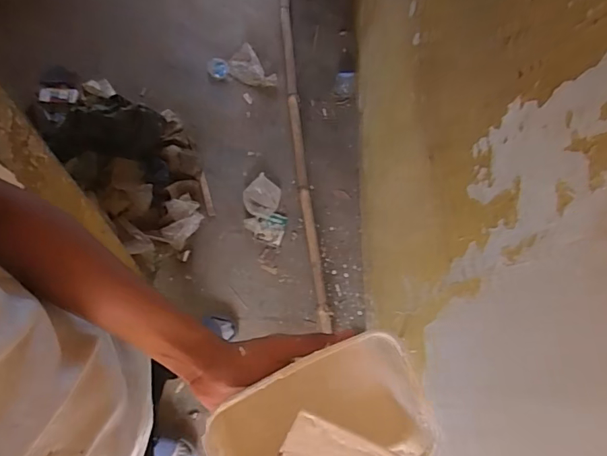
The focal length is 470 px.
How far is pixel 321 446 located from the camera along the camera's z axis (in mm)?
319

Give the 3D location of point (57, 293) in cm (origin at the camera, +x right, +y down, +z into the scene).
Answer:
(-22.1, 5.8, 40.2)

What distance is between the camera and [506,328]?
0.757 m

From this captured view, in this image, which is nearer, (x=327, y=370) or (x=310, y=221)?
(x=327, y=370)

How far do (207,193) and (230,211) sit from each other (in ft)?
0.336

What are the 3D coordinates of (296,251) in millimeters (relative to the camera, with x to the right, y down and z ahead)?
(-28, 81, 1583)

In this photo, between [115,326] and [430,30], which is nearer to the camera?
[115,326]

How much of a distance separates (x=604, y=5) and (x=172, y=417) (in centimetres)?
134.9

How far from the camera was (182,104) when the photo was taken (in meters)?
1.696

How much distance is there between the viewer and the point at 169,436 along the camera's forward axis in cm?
131.8

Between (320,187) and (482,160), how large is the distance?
0.969m

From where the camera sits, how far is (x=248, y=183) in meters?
1.631

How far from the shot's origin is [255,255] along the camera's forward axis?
1.566m

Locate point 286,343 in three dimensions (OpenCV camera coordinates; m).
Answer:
(-0.015, 0.098, 0.398)

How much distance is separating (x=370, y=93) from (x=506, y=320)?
3.236 ft

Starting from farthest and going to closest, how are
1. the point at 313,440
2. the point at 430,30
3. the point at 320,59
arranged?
1. the point at 320,59
2. the point at 430,30
3. the point at 313,440

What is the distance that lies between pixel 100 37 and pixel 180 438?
58.29 inches

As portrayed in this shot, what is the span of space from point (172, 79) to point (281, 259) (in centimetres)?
80.7

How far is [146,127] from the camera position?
4.391 ft

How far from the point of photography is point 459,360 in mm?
895

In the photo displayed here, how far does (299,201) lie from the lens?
1629mm

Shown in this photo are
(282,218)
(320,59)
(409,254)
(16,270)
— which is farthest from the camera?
(320,59)

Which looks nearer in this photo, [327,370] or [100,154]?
[327,370]
